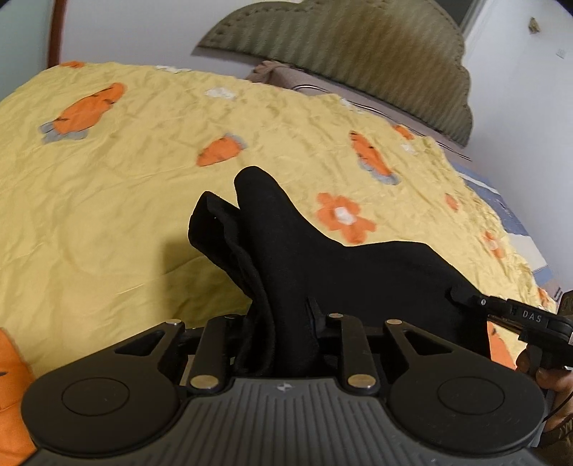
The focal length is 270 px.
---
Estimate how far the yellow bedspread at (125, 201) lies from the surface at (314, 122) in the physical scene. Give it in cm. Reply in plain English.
roughly 46.6 cm
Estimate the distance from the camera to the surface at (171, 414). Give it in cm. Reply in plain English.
It's roughly 4.8 cm from the lens.
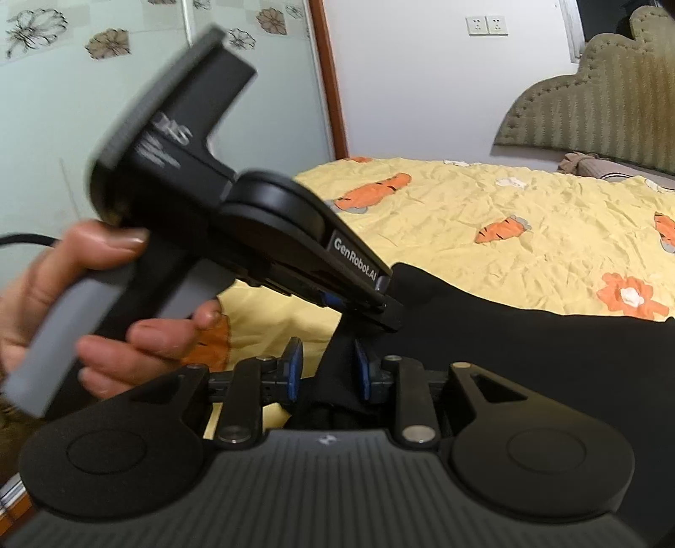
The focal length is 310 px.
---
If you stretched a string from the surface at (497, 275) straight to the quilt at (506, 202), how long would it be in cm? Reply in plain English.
I get 23.8 cm.
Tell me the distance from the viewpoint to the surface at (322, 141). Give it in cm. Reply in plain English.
Around 150.7 cm.
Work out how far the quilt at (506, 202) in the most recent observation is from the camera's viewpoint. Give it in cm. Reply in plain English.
The camera is 48.5 cm from the quilt at (506, 202) in the most recent observation.
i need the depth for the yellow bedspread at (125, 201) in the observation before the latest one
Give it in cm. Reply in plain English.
Depth: 24.9 cm.
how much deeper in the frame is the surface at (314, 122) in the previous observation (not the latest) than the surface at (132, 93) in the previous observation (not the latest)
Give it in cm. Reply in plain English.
Approximately 17.8 cm.
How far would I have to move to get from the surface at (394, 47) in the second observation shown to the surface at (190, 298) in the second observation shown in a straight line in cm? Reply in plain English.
Roughly 153.2 cm in a straight line.
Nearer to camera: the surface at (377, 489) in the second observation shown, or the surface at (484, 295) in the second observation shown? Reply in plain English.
That would be the surface at (377, 489) in the second observation shown.
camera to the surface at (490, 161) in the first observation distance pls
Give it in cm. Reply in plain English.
Somewhere near 169.7 cm.
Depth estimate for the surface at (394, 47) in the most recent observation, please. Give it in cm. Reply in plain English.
118.3 cm, roughly.
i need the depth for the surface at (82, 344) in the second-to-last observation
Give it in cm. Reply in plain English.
14.8 cm, roughly.
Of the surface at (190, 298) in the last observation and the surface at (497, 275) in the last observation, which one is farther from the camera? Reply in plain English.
The surface at (497, 275) in the last observation is farther.
